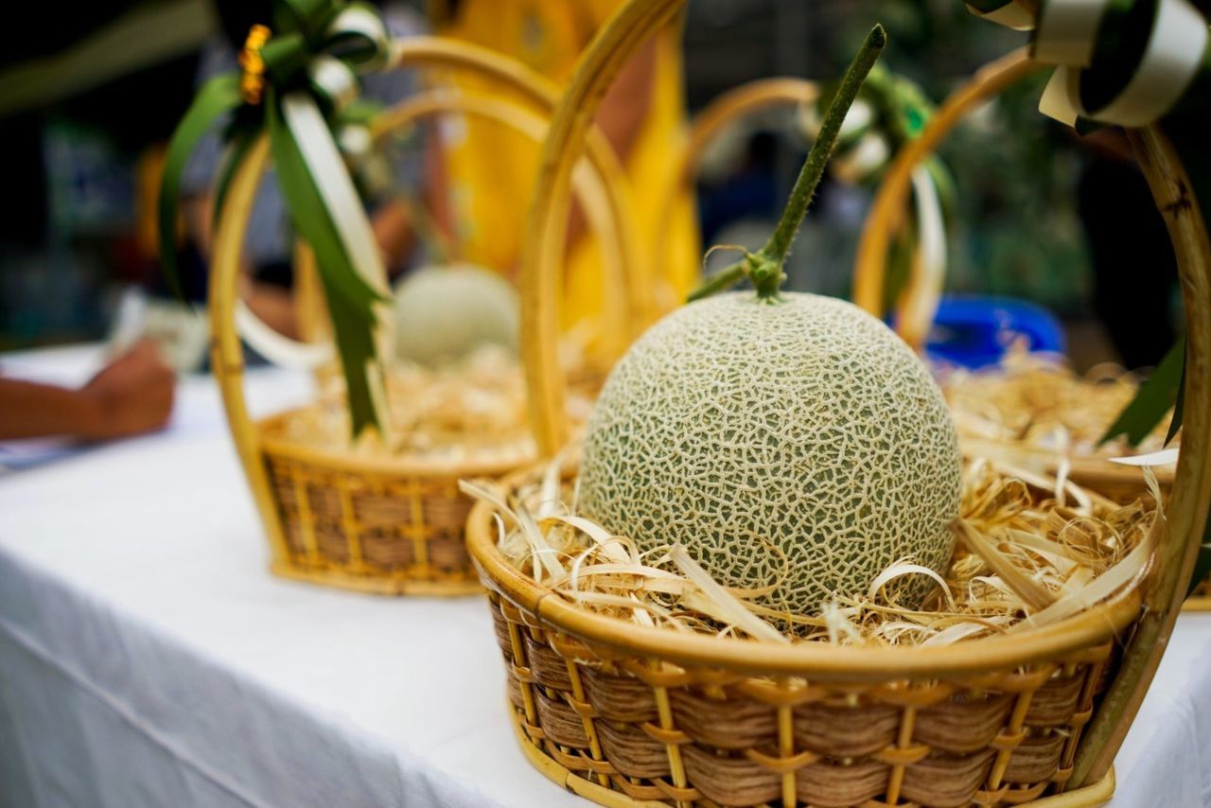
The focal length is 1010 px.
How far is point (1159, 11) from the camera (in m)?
0.309
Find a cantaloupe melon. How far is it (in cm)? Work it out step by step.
Pixel: (778, 429)
Endpoints: (792, 608), (869, 37)
Apparent span = sqrt((869 - 792)**2 + (608 - 37)**2) = 576 px
Physical span ~ 23.0 cm
Depth = focal length * physical span / apparent span = 1010 * 23.0 / 576 = 40.3 cm
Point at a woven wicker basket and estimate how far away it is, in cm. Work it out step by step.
Pixel: (398, 489)
Endpoints: (316, 582), (519, 68)
Apparent span = sqrt((519 - 316)**2 + (582 - 68)**2) = 553 px
Physical span ~ 31.1 cm
Depth = focal length * physical span / apparent span = 1010 * 31.1 / 553 = 56.8 cm
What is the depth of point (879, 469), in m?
0.396
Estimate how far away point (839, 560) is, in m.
0.395
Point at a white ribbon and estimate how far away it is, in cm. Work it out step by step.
Pixel: (336, 185)
Endpoints: (292, 94), (381, 292)
Apparent span = sqrt((381 - 292)**2 + (292 - 94)**2) = 217 px
Physical span ~ 11.8 cm
Depth = focal length * physical span / apparent span = 1010 * 11.8 / 217 = 54.9 cm
